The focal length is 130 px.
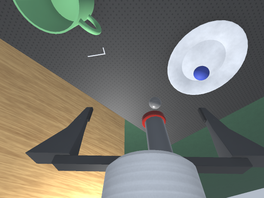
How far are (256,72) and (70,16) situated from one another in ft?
1.750

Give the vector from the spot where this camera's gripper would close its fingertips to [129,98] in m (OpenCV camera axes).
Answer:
(-0.021, -0.012, 0.308)

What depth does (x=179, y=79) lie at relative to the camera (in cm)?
39.3

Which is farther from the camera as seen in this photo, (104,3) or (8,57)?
(8,57)

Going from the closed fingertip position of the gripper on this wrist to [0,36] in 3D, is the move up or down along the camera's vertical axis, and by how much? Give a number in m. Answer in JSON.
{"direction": "up", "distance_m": 0.160}

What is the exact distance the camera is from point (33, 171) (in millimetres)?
470

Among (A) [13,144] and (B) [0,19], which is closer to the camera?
(B) [0,19]

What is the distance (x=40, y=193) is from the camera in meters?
0.448

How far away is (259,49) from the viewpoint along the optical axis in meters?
0.357

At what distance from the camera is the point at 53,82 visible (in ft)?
2.539

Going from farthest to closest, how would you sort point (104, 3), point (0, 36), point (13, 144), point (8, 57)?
point (8, 57) > point (13, 144) > point (0, 36) > point (104, 3)

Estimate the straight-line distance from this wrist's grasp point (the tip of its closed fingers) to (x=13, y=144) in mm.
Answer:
575

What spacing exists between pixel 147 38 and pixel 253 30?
26.4 cm

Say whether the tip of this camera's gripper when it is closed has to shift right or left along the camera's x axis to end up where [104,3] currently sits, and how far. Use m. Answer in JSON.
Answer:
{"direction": "left", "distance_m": 0.072}

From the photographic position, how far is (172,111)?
487 mm

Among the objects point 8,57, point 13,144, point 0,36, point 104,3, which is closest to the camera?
point 104,3

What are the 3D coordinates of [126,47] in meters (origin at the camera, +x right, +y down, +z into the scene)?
(-0.014, -0.133, 0.342)

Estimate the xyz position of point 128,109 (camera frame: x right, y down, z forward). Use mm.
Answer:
(-13, 38, 474)

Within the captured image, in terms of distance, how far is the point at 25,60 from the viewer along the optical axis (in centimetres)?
72.6

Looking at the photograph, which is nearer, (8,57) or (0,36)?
(0,36)

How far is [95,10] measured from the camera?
0.954 ft

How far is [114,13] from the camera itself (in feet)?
0.970

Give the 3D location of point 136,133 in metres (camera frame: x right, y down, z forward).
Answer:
(0.052, 0.409, 1.587)

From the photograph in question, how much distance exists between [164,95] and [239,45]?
9.09 inches

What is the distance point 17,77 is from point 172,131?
76.6 cm

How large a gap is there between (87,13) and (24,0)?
3.73 inches

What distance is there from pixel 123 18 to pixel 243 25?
28.8 cm
